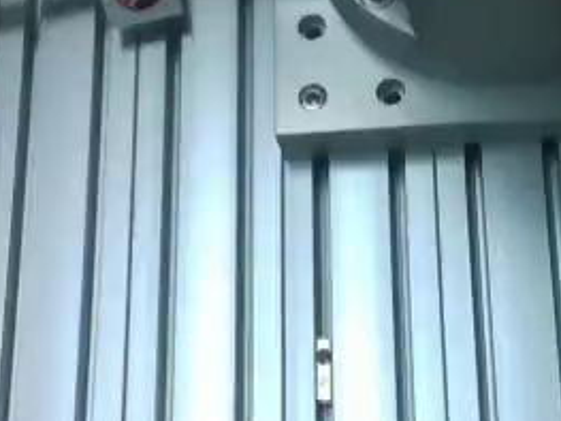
i need the depth for the ribbed platform seen at (18, 340)
=> 0.507 metres
What is the distance between the camera and the spot at (404, 291)?
=> 0.489 metres
Where along the depth axis is the spot at (50, 366), counting from the camera?
=> 0.500 metres
Tell me how far into the scene the spot at (75, 142) sits, measured from the camera.
=> 0.531 metres
